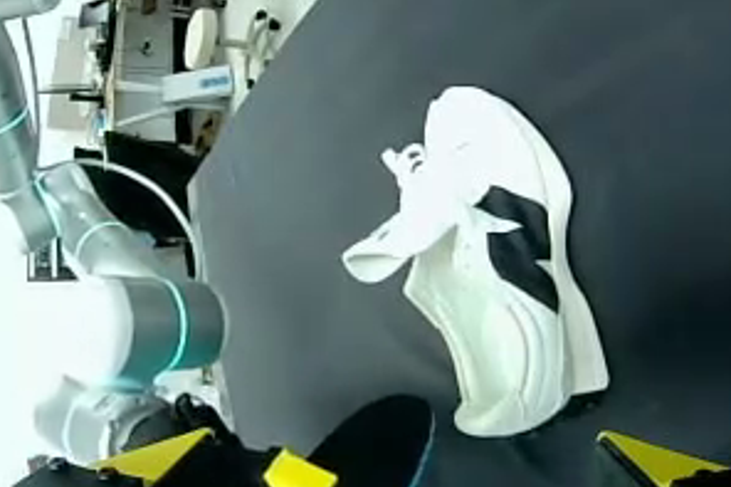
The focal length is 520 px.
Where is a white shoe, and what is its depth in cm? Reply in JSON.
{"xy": [480, 221], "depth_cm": 37.0}
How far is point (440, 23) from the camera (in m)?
0.514
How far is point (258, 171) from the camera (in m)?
0.866
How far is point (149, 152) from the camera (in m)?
2.266
